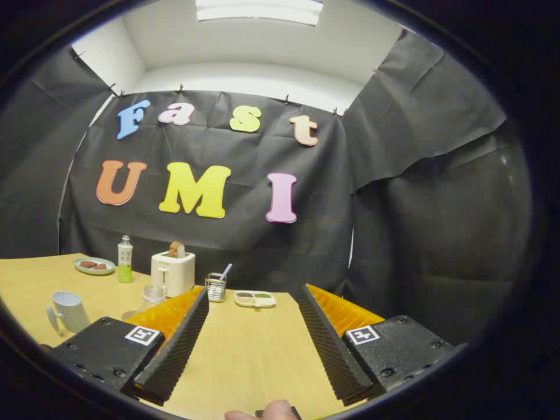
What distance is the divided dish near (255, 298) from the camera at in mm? 598 mm
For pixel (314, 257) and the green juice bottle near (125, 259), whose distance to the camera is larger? pixel (314, 257)
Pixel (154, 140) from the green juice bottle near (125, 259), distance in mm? 779 mm
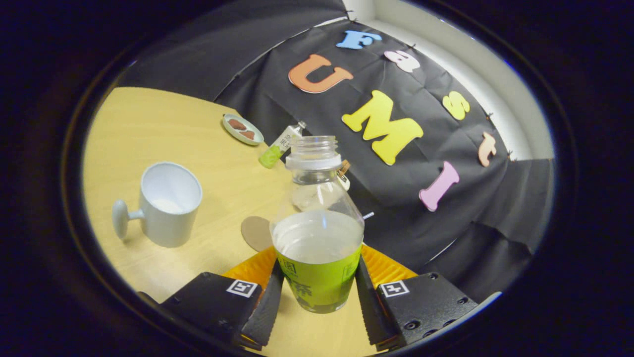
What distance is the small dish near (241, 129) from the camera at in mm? 541 mm
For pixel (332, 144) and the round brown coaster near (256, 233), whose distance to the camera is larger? the round brown coaster near (256, 233)
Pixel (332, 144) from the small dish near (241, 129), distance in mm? 589 mm
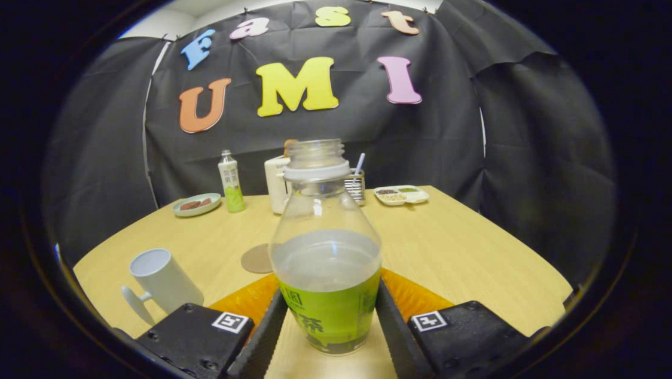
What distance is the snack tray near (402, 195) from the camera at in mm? 541 mm
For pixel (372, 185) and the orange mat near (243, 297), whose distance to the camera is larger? pixel (372, 185)
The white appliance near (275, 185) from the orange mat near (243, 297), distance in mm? 416 mm
